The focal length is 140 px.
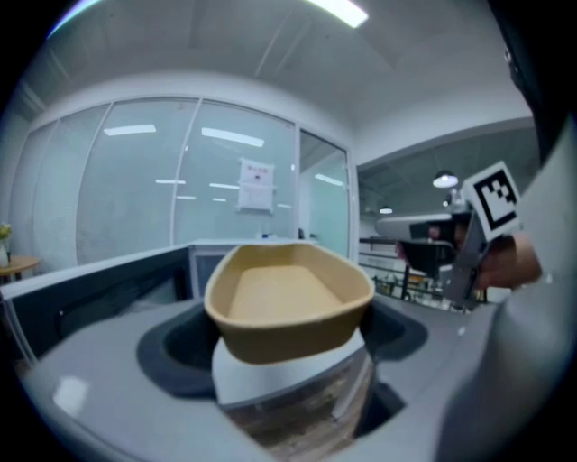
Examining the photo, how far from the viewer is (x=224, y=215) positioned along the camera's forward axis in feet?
3.412

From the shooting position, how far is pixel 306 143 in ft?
5.006

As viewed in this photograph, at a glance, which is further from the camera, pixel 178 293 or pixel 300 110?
pixel 300 110

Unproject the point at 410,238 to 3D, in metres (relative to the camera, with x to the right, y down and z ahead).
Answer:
(0.138, 0.008, 0.126)

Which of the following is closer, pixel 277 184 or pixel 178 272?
pixel 178 272

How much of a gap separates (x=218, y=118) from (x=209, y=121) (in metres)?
0.091

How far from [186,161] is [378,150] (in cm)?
224.7

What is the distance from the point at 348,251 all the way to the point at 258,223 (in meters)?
1.276

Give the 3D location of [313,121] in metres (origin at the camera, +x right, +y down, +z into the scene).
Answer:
(0.306, -1.447, 1.487)

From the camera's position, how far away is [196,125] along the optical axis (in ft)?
2.874

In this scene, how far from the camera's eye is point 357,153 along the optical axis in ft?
6.006

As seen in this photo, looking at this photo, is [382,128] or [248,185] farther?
[382,128]

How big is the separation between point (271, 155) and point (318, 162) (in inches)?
27.02

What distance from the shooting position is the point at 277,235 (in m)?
1.264

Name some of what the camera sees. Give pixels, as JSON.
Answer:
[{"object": "food container", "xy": [288, 302]}]

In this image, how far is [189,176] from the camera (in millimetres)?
894

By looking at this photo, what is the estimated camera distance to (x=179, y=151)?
0.834 m

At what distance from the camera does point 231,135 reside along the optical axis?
103.5 centimetres
